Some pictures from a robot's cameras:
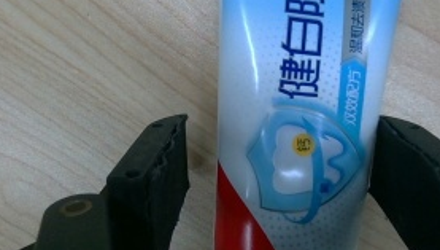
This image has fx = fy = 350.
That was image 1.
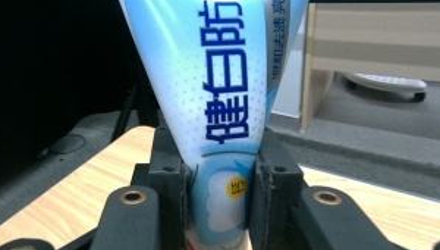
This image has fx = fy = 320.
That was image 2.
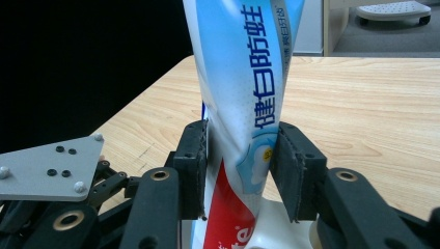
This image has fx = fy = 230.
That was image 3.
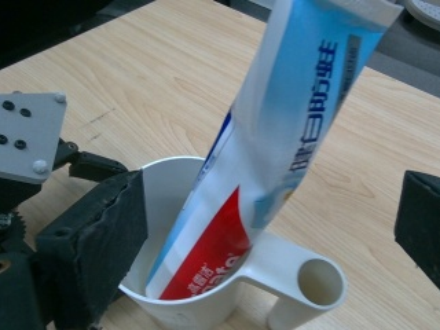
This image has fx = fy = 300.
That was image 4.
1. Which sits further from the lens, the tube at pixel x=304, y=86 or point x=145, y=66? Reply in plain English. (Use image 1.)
I think point x=145, y=66.
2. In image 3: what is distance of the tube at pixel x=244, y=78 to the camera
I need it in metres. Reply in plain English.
Roughly 0.076 meters.
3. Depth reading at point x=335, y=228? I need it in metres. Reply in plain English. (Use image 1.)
It's roughly 0.088 meters from the lens.
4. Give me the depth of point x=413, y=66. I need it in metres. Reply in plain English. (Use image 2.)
The depth is 1.264 meters.
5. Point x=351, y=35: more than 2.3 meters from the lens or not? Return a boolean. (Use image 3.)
false
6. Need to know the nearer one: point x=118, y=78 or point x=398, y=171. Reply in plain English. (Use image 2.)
Point x=398, y=171, by the look of it.
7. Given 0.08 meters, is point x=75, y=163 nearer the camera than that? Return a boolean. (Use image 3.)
false
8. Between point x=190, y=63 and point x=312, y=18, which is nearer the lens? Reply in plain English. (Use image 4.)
Point x=312, y=18 is closer to the camera.
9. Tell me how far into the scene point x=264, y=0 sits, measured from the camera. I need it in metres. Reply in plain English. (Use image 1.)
Roughly 0.087 meters.
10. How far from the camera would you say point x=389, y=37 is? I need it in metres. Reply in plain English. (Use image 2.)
I'd estimate 1.251 meters.
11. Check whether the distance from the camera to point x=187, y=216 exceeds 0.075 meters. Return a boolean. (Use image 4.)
true
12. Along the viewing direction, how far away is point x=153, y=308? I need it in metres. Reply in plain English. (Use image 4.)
It's 0.132 meters away.
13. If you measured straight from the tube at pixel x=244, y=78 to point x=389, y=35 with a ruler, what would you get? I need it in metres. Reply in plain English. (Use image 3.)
1.760 meters or so.
